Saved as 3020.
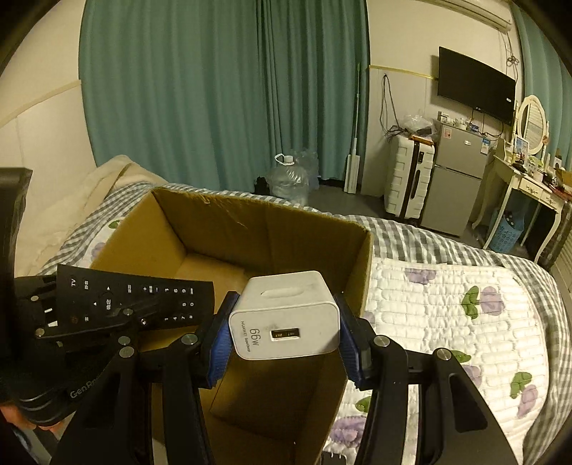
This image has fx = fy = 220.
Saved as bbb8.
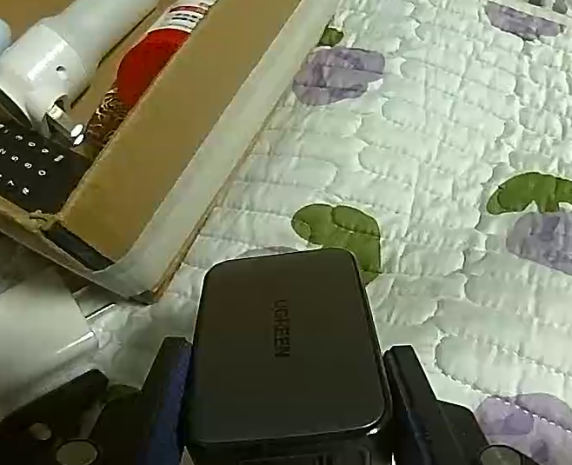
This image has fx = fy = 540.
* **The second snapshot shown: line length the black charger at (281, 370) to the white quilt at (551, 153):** 0.18 m.
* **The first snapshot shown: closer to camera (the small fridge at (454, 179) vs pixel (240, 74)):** The small fridge at (454, 179).
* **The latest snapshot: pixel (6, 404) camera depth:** 0.18 m.
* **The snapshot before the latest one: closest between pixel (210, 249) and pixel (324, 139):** Pixel (210, 249).
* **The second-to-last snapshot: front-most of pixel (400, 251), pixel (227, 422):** Pixel (227, 422).
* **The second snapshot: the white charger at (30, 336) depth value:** 0.19 m.
